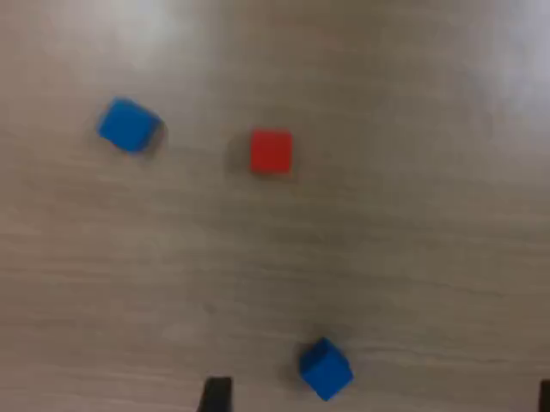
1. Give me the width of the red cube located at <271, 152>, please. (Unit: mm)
Probably around 26 millimetres.
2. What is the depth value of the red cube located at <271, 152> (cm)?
Around 32.0 centimetres.
